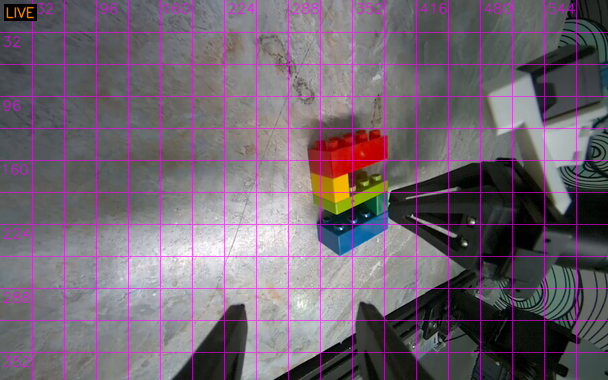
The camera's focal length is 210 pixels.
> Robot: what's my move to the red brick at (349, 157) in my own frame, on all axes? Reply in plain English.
39 mm right, 36 mm up and 101 mm forward to reach the red brick at (349, 157).
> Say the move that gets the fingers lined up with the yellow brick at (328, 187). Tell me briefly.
23 mm right and 14 mm up.
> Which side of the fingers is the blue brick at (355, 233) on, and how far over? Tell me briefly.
Maybe 49 mm right.
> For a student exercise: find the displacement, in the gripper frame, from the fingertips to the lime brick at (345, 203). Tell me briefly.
Looks like 38 mm right, 1 mm up and 93 mm forward.
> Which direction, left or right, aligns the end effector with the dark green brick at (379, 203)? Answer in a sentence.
It's right for the dark green brick at (379, 203).
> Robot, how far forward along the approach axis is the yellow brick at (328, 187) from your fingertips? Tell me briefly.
About 94 mm along the axis.
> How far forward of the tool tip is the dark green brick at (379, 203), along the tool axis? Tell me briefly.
Close to 111 mm.
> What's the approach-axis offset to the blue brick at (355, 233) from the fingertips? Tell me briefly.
93 mm more.
